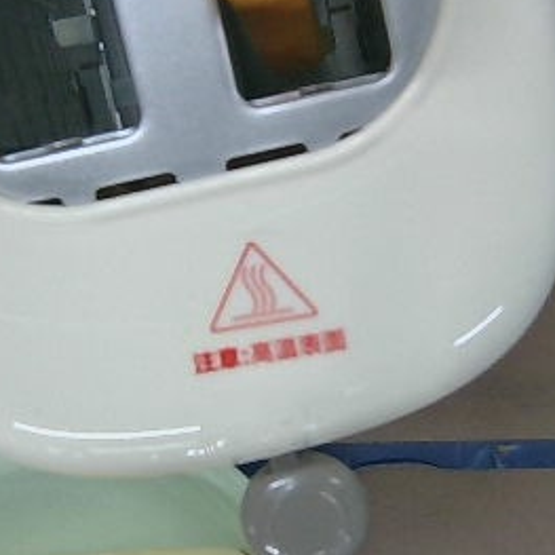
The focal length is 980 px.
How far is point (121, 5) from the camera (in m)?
0.157
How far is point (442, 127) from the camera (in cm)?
15.9
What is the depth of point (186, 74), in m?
0.159
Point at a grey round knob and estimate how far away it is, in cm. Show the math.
Pixel: (302, 511)
Edge pixels: (241, 513), (366, 513)
Apparent size = 366 − 241 = 125 px
Actual size ≈ 2.4 cm
Depth = focal length × actual size / apparent size = 980 × 2.4 / 125 = 18.8 cm
